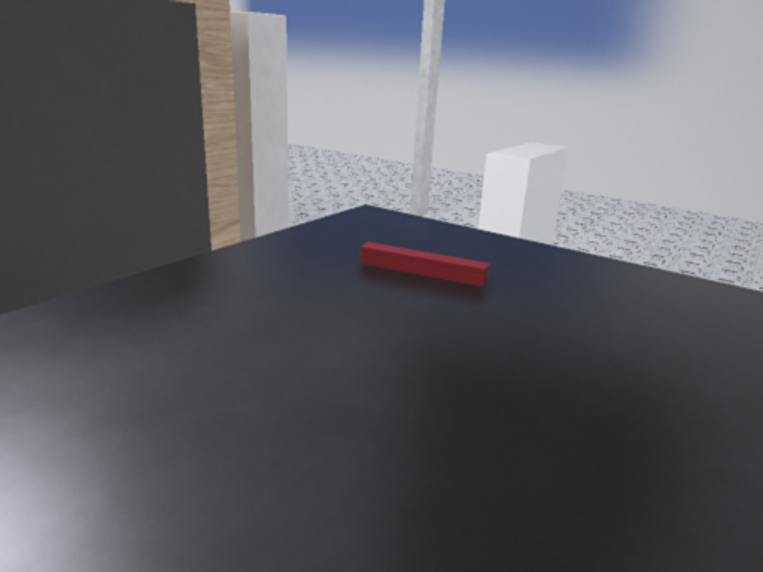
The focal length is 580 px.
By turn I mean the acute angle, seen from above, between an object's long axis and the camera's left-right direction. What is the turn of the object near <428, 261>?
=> approx. 23 deg
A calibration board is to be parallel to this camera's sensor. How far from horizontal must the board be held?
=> approx. 68 deg
